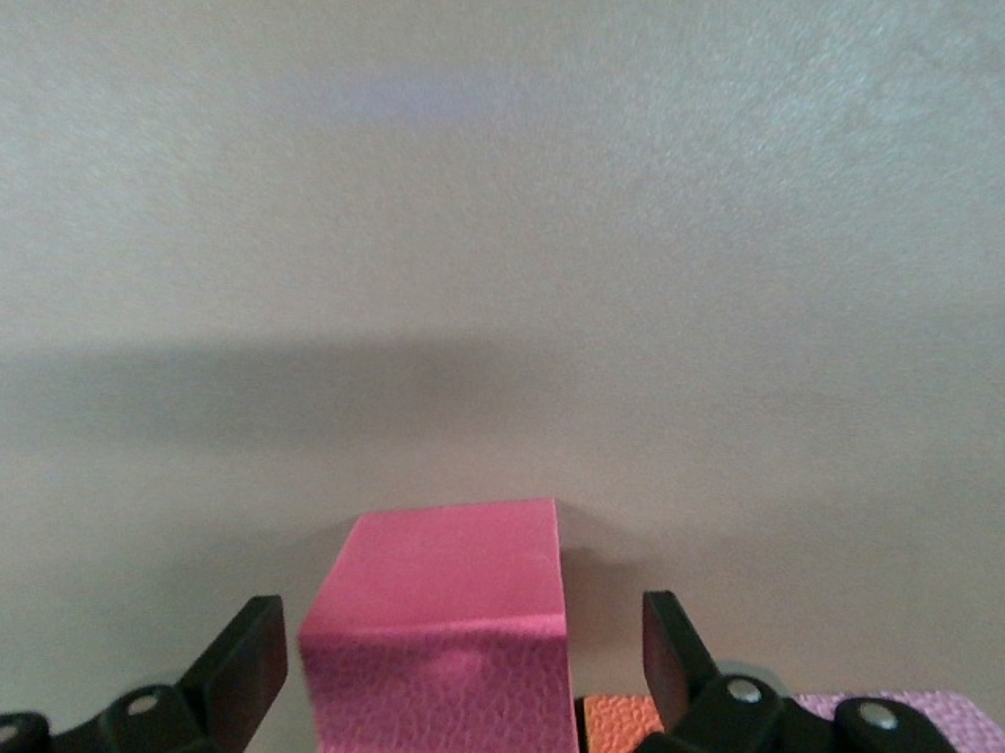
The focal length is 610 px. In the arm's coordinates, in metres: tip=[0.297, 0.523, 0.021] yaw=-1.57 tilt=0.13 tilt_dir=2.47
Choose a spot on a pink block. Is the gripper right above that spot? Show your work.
Pink block: pixel (969, 722)
Spot straight below the gripper: (466, 599)
Offset right in the image ≈ 0.147 m
Offset up in the image ≈ -0.047 m
Image right, in the arm's axes = (cos(yaw), sin(yaw)) = (cos(-1.57), sin(-1.57)) = (0.001, -1.000)
Image up, in the arm's axes = (-sin(yaw), cos(yaw)) = (1.000, 0.001)
Move = offset right · image right + offset up · image up = 0.147 · (0.001, -1.000) + (-0.047) · (1.000, 0.001) = (-0.047, -0.147) m
Goal = tip + move = (0.297, 0.523) + (-0.047, -0.147) = (0.250, 0.376) m
Distance to move = √((-0.047)² + (-0.147)²) = 0.154 m
Lined up (within 0.02 m)? 0.154 ≥ 0.02, so no
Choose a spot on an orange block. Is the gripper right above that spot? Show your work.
Orange block: pixel (621, 725)
Spot straight below the gripper: (466, 599)
Offset right in the image ≈ 0.045 m
Offset up in the image ≈ -0.053 m
Image right, in the arm's axes = (cos(yaw), sin(yaw)) = (cos(-1.57), sin(-1.57)) = (0.001, -1.000)
Image up, in the arm's axes = (-sin(yaw), cos(yaw)) = (1.000, 0.001)
Move = offset right · image right + offset up · image up = 0.045 · (0.001, -1.000) + (-0.053) · (1.000, 0.001) = (-0.053, -0.045) m
Goal = tip + move = (0.297, 0.523) + (-0.053, -0.045) = (0.244, 0.478) m
Distance to move = √((-0.053)² + (-0.045)²) = 0.070 m
Lined up (within 0.02 m)? 0.070 ≥ 0.02, so no
